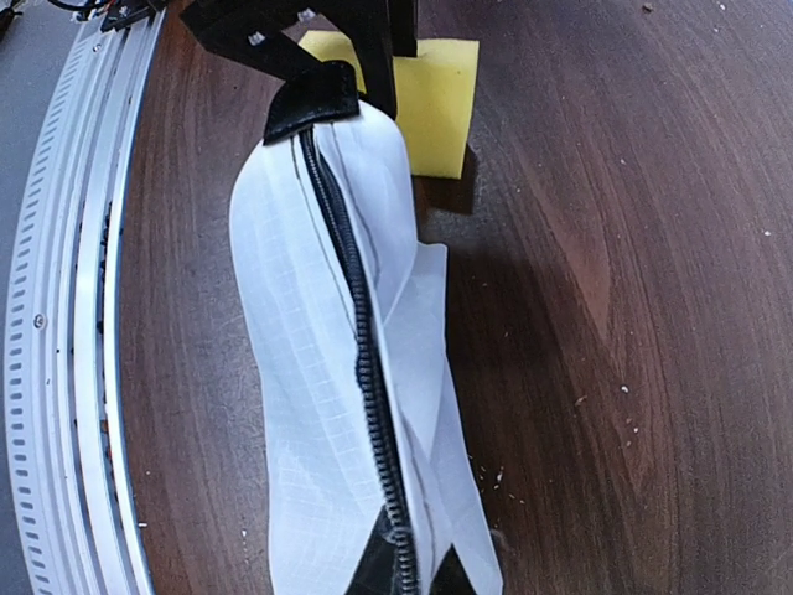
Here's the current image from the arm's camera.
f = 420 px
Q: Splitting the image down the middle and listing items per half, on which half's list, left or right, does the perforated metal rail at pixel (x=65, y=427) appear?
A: left
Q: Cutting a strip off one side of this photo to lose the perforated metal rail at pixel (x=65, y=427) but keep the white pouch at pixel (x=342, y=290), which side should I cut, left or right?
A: left
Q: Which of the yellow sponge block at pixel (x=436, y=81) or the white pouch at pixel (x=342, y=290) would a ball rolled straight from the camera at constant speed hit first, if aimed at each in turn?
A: the white pouch
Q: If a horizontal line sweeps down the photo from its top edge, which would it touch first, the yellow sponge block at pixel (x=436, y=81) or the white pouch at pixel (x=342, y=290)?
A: the yellow sponge block
